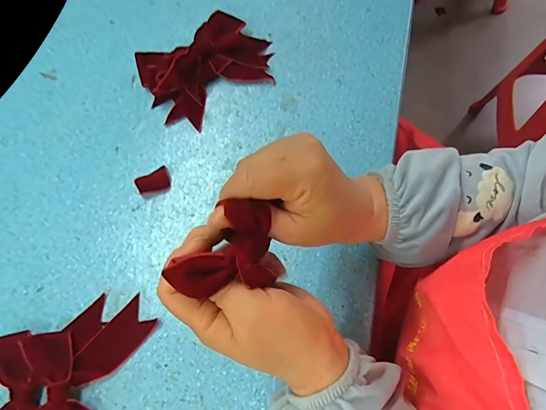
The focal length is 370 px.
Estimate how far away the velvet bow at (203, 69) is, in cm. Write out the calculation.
Opposite edges: (152, 104), (271, 43)
Real size ≈ 15.3 cm
Size in the image = sqrt((271 - 152)^2 + (104 - 43)^2) = 134 px
Distance from the camera = focal length * real size / size in the image = 370 * 15.3 / 134 = 42.2 cm
